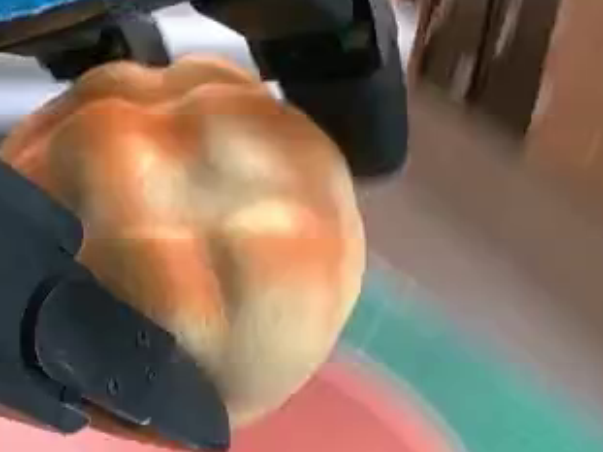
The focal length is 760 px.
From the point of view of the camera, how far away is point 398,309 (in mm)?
515

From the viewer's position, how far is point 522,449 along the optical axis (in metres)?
0.41

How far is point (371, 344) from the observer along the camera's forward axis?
1.548 ft

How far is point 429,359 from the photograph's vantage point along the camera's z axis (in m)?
0.47

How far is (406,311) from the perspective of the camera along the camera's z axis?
1.685ft
